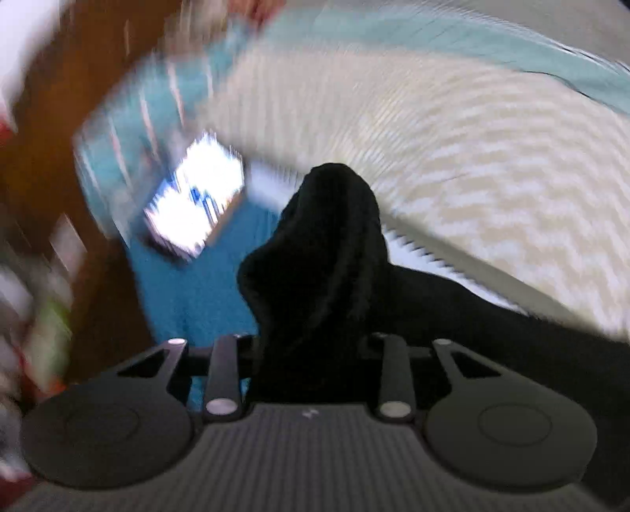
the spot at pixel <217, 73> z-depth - 56 centimeters
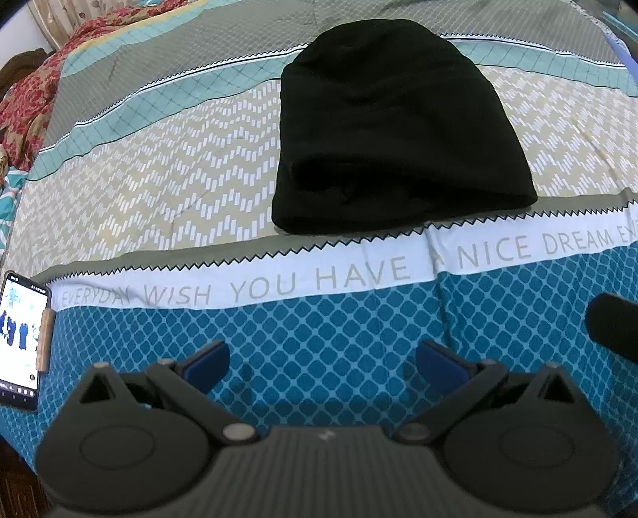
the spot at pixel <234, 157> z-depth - 28 centimeters
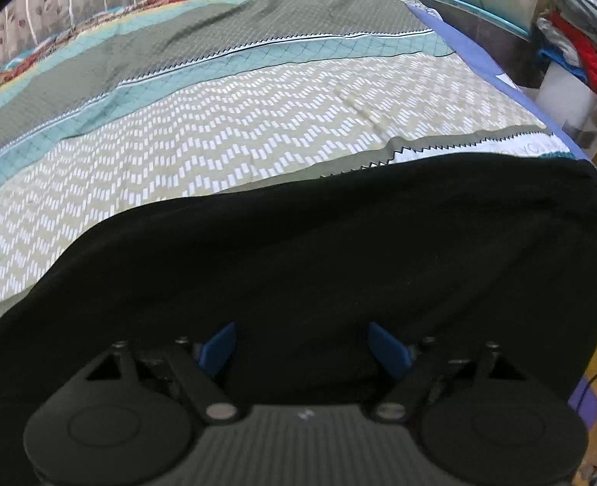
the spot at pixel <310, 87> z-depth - 31 centimeters
